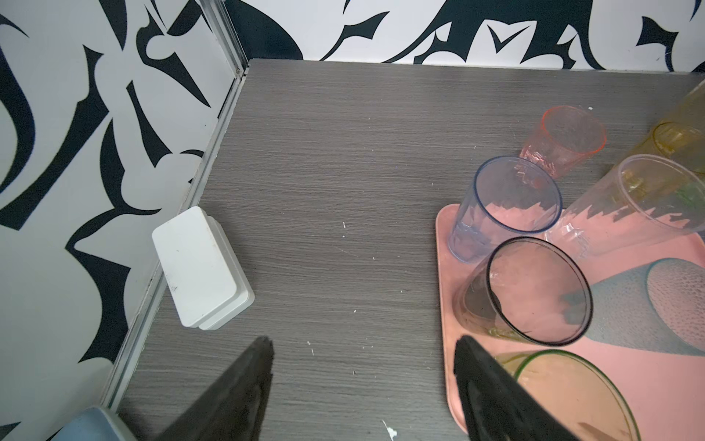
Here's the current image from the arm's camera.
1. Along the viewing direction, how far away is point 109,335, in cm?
34.2 cm
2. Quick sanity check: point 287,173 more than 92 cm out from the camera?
no
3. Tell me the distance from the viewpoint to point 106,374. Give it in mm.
339 mm
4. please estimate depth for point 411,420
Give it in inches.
11.1 in
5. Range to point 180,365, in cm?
31.0 cm
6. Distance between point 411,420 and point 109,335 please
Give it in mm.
417 mm
